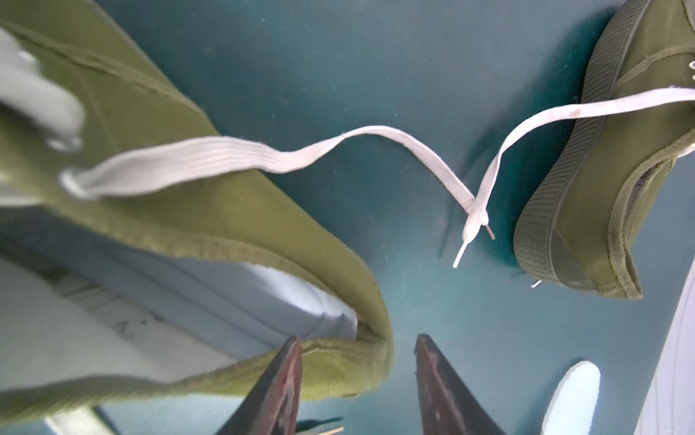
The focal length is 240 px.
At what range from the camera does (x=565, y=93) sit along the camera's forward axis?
227 millimetres

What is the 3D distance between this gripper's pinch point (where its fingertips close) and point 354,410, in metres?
0.124

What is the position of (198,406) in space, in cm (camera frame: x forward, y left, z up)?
(14.7, 9.2, -10.8)

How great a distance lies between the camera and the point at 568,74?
22.4cm

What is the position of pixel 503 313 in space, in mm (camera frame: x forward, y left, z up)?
(226, -142, -86)

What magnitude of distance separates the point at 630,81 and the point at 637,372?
1.197 ft

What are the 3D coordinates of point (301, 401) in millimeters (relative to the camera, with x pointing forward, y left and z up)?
(168, 34, -120)

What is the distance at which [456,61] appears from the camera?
183mm

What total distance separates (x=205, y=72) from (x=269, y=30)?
0.140ft

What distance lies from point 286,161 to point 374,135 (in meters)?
0.062

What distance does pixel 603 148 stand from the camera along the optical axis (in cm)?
18.1

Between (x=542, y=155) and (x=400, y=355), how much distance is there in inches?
8.13

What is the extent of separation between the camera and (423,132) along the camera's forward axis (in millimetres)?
179

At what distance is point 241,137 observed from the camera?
0.460 feet

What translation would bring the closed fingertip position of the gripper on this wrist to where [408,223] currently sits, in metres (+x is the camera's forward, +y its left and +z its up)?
(0.087, -0.043, 0.045)

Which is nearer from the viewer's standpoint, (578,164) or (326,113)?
(326,113)

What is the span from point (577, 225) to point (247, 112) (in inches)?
9.30

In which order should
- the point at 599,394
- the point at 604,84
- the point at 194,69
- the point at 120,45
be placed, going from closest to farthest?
the point at 120,45, the point at 194,69, the point at 604,84, the point at 599,394

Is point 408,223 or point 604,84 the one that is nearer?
point 408,223

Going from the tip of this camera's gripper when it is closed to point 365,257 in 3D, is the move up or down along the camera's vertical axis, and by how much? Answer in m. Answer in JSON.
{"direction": "up", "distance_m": 0.022}

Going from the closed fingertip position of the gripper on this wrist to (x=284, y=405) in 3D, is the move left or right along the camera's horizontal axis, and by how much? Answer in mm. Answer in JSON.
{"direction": "left", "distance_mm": 21}

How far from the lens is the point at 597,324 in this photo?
281 millimetres

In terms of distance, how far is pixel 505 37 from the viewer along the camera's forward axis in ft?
0.641

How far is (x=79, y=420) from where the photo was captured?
0.128 m

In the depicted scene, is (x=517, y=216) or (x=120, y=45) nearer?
(x=120, y=45)

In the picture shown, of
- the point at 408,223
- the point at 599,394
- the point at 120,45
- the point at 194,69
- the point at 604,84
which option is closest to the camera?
the point at 120,45

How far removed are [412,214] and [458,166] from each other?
5.2 cm
